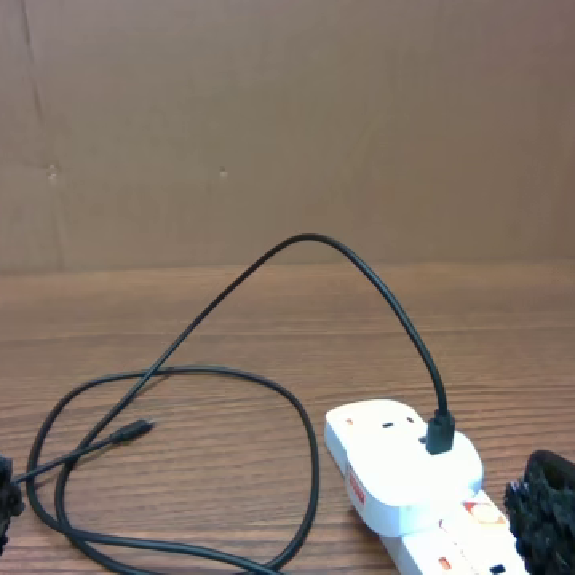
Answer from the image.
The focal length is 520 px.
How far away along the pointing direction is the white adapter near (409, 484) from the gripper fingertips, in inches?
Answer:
4.9 in
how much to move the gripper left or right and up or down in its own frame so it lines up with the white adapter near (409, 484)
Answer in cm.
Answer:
Right: 6.9 cm / down: 12.9 cm
